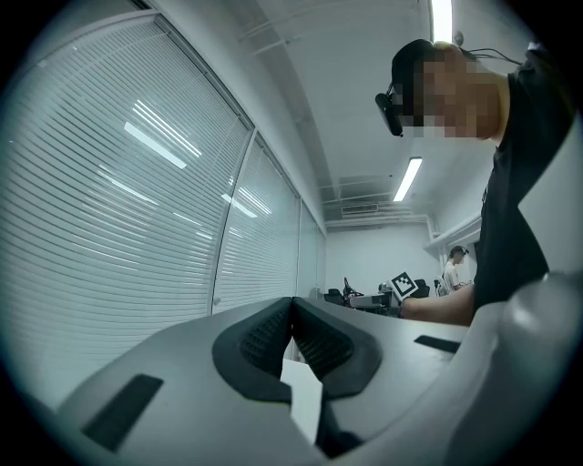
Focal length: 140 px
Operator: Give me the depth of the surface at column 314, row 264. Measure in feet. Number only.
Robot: 8.8
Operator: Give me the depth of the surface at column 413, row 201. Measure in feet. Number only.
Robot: 11.0
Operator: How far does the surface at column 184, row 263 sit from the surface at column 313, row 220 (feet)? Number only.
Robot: 8.3
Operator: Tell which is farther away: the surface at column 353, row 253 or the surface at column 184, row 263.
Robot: surface at column 353, row 253
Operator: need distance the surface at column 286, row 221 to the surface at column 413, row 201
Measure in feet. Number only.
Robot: 13.9
